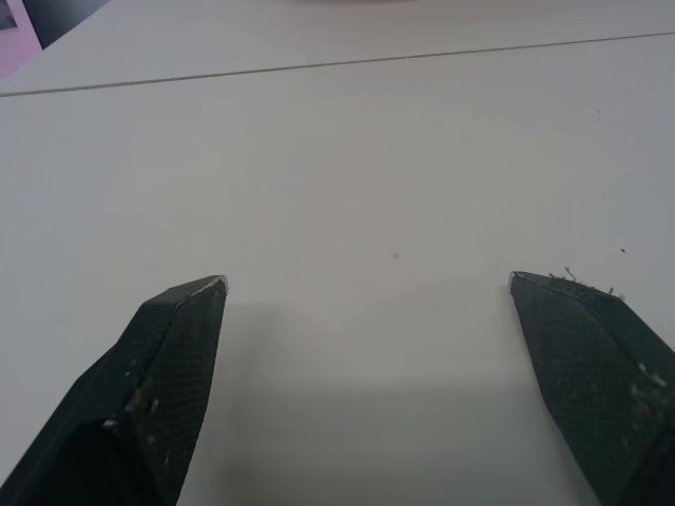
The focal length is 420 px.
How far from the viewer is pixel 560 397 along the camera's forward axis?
7.8 cm

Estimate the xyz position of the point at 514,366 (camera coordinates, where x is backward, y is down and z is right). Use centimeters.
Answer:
(-9.6, 2.7, 4.1)

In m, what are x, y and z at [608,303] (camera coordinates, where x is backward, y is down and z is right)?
(-0.073, 0.009, 0.048)

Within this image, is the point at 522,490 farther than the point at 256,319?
No

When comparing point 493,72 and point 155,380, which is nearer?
point 155,380

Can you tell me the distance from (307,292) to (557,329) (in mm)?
64

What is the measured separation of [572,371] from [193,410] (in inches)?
2.76

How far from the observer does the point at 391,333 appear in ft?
0.34

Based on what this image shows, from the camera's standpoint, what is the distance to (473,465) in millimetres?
82

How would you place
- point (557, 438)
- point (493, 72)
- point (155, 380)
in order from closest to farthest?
point (155, 380) < point (557, 438) < point (493, 72)

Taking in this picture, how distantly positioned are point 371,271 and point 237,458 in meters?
0.06

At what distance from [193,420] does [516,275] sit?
0.08m

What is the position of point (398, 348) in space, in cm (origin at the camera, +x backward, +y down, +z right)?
(-10.2, 2.4, 1.4)

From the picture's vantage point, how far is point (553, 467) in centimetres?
8.0

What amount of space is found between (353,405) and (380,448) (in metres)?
0.01

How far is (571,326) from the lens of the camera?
7.6cm

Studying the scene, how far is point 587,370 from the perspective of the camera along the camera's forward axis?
2.76 inches

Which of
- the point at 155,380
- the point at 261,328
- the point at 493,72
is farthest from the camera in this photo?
the point at 493,72

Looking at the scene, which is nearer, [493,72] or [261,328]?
[261,328]

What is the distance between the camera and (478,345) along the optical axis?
100 mm

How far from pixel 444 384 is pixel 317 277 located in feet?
0.15

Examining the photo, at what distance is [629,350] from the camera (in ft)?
0.20

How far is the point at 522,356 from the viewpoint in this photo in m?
0.10
